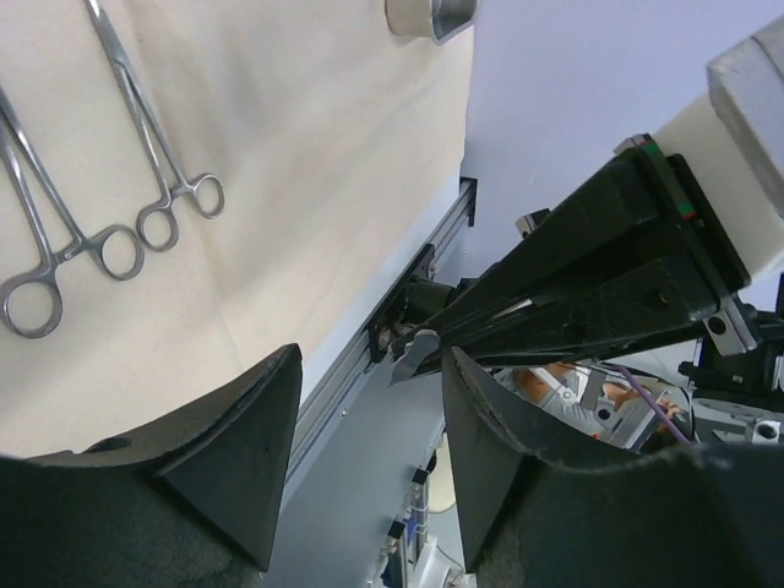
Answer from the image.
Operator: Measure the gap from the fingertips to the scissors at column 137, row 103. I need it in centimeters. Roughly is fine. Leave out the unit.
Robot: 17
